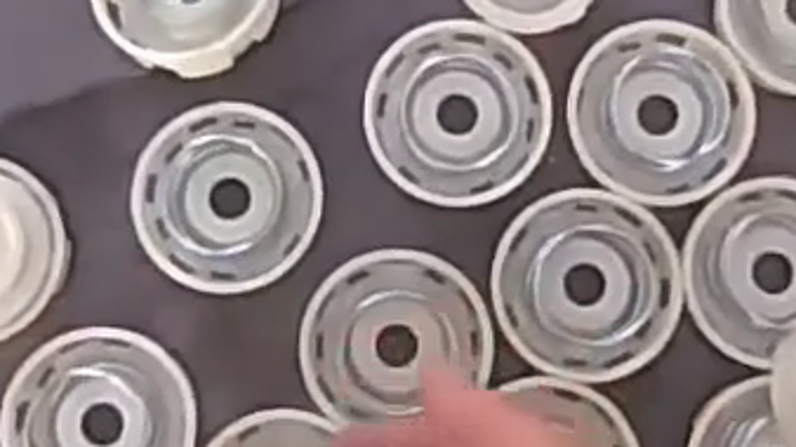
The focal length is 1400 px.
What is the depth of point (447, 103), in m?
0.475
